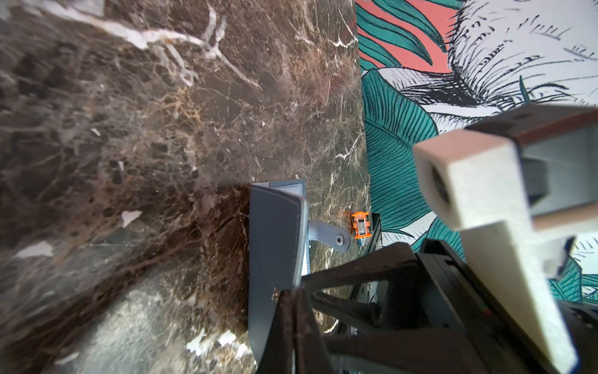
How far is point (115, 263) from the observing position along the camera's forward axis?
0.297ft

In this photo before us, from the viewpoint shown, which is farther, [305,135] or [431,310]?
[305,135]

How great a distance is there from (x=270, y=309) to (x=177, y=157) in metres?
0.10

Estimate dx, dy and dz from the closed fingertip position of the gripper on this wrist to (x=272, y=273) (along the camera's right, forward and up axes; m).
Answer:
(-0.012, 0.035, -0.003)

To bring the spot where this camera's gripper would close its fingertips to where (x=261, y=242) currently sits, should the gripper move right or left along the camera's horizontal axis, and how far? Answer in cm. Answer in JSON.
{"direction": "left", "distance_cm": 1.9}

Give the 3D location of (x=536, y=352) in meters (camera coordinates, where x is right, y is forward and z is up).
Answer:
(0.094, 0.080, -0.062)

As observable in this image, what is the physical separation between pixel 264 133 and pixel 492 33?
0.50 meters

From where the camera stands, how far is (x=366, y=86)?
1.719 ft

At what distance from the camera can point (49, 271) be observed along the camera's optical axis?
75 millimetres

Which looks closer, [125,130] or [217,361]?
[125,130]

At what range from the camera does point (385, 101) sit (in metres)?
0.51

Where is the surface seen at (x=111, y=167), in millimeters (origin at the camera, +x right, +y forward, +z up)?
(-78, 90, 5)

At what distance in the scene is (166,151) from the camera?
0.11m

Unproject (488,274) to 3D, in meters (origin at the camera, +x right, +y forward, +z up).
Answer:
(0.092, 0.098, -0.041)

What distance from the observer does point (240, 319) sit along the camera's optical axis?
151 millimetres

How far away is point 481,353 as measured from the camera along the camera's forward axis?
0.08 m

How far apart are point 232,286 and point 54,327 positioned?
3.32 inches

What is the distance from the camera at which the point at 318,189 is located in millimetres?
264

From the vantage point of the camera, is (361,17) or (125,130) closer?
(125,130)

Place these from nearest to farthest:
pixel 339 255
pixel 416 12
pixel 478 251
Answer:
pixel 478 251
pixel 339 255
pixel 416 12

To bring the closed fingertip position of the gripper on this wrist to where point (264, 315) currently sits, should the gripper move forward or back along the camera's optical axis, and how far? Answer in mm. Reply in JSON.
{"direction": "forward", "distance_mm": 43}

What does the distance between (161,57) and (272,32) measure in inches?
4.44

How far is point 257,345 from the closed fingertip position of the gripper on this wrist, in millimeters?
77

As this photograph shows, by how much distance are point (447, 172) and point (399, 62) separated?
0.51 metres

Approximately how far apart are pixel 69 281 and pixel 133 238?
23 mm

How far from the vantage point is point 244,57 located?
0.517 ft

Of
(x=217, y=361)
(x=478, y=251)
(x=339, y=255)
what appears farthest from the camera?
(x=339, y=255)
